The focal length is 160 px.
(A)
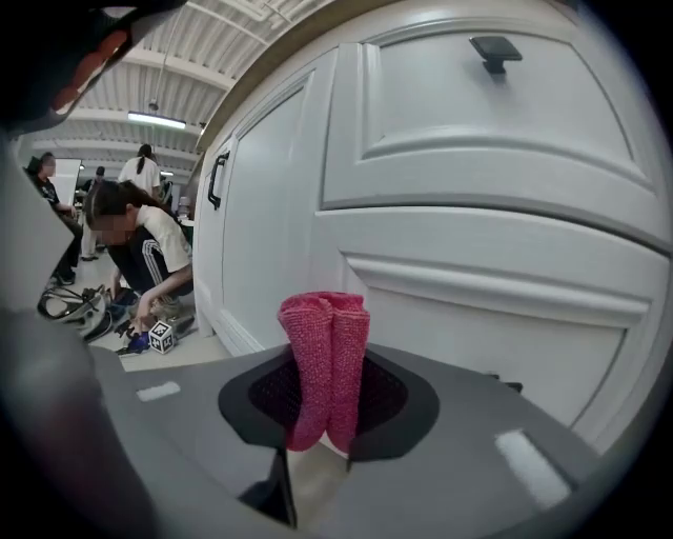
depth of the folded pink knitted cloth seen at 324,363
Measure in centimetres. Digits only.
8

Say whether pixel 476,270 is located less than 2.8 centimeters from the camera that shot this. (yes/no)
no

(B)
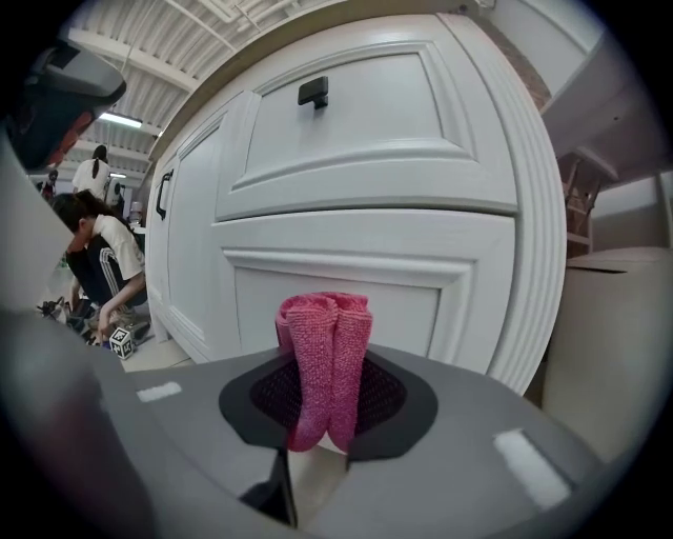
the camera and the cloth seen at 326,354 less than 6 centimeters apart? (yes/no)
no

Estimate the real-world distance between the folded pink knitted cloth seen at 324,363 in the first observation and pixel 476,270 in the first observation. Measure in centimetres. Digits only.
9

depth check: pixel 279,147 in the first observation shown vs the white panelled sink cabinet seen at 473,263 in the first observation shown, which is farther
pixel 279,147 in the first observation shown

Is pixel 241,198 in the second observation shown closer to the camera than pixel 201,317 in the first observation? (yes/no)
yes

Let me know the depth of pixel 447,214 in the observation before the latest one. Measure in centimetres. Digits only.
7

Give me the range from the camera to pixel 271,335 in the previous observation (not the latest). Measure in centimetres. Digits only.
18

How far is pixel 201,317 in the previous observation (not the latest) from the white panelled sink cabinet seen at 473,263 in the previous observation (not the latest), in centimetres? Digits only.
81

